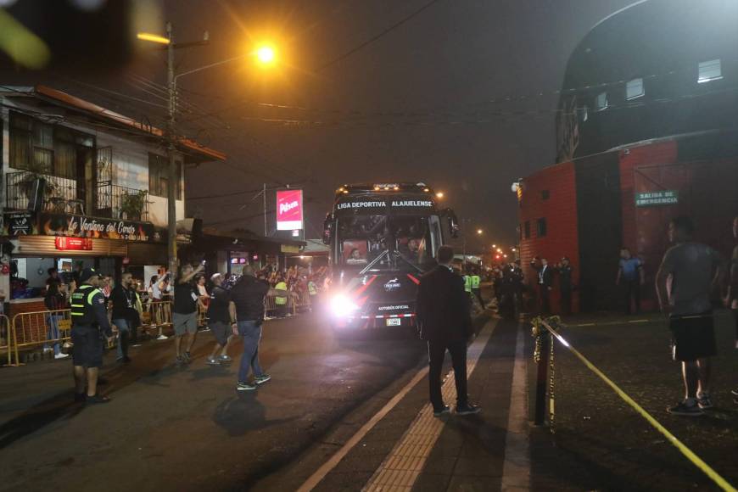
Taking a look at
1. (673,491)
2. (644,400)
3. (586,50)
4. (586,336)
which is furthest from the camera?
(586,50)

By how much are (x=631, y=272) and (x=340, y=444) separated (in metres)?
11.7

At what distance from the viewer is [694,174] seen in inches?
637

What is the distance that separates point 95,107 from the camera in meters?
17.8

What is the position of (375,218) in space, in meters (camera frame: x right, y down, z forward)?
(0.15, -0.64, 12.89)

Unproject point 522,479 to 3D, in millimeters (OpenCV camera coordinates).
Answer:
(1128, 1722, 4070)

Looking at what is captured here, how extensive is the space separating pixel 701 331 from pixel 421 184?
9.05 meters

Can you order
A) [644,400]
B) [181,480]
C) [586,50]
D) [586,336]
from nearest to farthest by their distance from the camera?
[181,480] < [644,400] < [586,336] < [586,50]

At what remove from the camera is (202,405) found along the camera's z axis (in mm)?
7012

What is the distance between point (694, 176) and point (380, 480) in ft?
51.4

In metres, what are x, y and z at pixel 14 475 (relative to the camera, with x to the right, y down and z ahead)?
(-3.09, 2.00, 4.81)

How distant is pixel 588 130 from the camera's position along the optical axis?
27609 mm

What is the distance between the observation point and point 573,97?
105 feet

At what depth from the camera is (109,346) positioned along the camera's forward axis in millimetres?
12859

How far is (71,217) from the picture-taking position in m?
16.2

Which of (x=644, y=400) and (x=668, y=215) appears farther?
(x=668, y=215)

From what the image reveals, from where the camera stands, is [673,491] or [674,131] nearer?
[673,491]

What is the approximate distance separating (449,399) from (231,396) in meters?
2.93

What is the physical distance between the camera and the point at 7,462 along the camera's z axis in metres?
5.15

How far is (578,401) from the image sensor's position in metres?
6.15

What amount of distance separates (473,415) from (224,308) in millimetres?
5265

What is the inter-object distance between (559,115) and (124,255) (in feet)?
118

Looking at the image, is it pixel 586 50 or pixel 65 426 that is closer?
pixel 65 426
